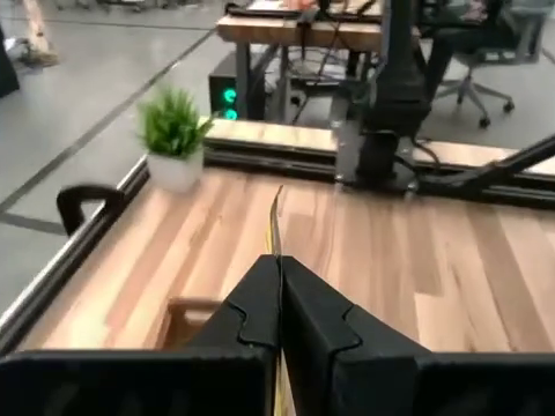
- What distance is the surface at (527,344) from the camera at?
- approximately 15.8 inches
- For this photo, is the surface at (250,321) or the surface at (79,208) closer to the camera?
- the surface at (250,321)
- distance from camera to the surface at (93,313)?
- approximately 16.0 inches
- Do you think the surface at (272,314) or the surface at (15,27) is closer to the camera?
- the surface at (272,314)
